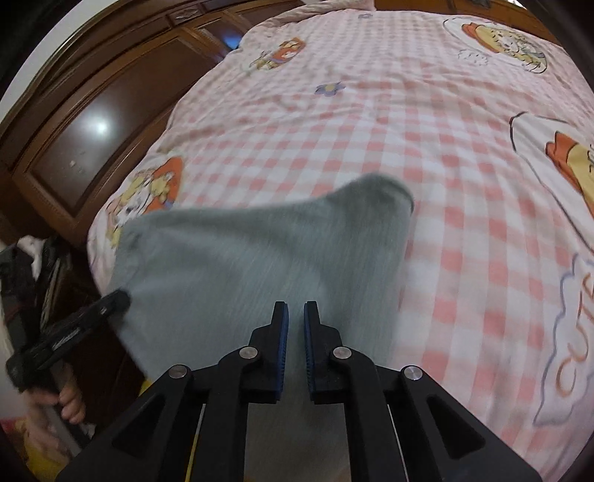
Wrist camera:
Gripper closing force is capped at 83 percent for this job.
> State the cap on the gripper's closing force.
83 percent
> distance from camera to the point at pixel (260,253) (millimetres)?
About 160 mm.
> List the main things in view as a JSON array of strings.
["checked bedding with cartoon prints", "grey-green cloth", "dark wooden panelled furniture", "black gripper jaws", "second black gripper", "hand"]
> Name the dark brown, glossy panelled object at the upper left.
A wooden headboard or bed frame
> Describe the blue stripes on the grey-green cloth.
The cloth is plain, without stripes.
